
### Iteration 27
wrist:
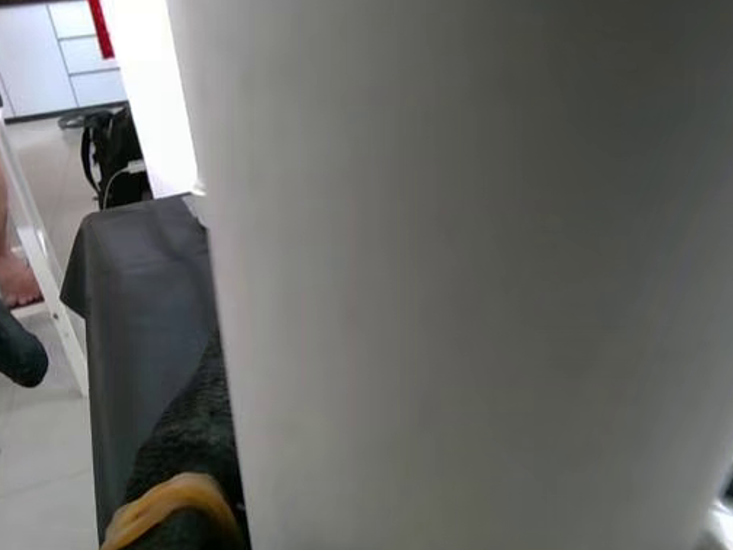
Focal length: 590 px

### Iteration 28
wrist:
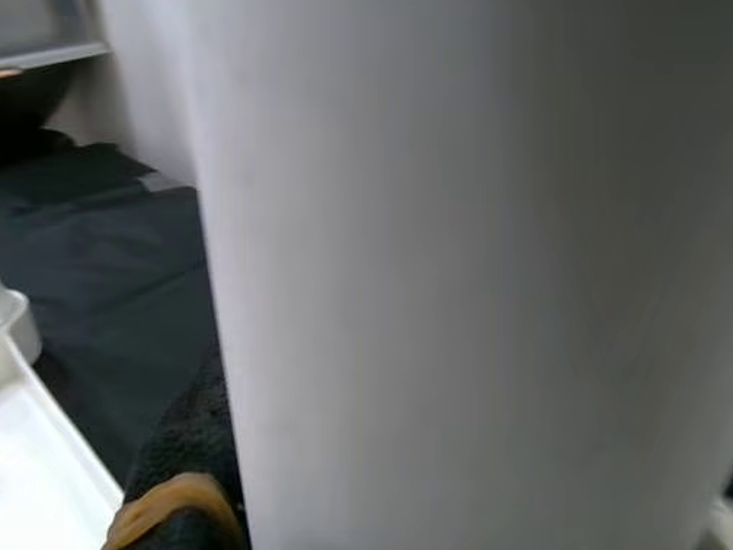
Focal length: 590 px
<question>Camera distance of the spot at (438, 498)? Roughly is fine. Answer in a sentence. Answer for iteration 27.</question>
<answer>The spot at (438, 498) lies at roughly 6 centimetres from the camera.</answer>
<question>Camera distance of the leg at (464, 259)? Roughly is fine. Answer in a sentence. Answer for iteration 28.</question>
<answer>The camera sees the leg at (464, 259) at a depth of 4 centimetres.</answer>
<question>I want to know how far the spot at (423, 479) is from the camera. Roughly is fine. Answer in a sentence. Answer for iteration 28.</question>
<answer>The camera sees the spot at (423, 479) at a depth of 6 centimetres.</answer>
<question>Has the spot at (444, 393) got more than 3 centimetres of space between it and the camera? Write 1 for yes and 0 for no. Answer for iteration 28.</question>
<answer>1</answer>
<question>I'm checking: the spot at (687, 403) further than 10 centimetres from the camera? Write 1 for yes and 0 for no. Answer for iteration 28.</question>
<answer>0</answer>
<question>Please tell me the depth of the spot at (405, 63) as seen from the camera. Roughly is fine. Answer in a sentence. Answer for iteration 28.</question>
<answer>The estimated depth of the spot at (405, 63) from the camera is 4 centimetres.</answer>
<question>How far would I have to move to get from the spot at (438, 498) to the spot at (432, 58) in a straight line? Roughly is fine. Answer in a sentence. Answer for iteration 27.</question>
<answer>The spot at (438, 498) and the spot at (432, 58) sit about 4 centimetres from each other.</answer>
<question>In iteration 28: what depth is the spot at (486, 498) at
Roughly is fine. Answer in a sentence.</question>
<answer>The spot at (486, 498) has a depth from the camera of 6 centimetres.</answer>
